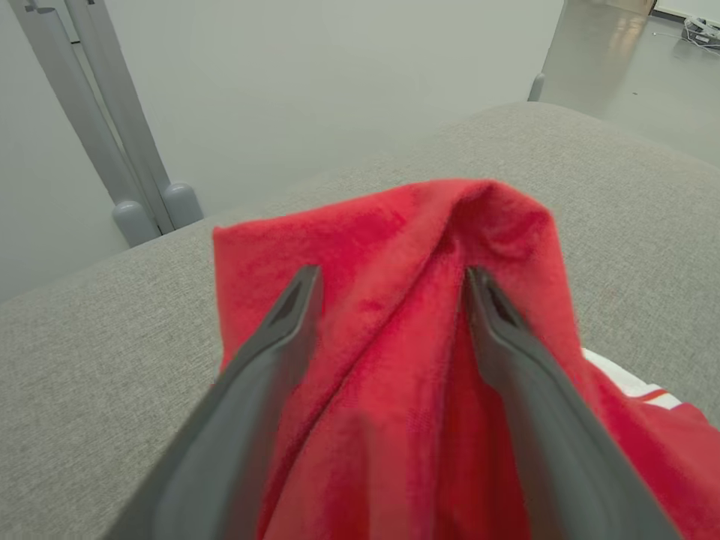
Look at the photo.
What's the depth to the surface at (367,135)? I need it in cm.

Roughly 67.7 centimeters.

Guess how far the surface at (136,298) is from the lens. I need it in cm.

Roughly 23.7 centimeters.

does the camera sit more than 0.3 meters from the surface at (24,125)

Yes.

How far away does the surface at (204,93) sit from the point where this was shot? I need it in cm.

Roughly 47.7 centimeters.

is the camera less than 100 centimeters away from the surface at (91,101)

Yes.

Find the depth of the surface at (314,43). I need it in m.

Roughly 0.517 meters.

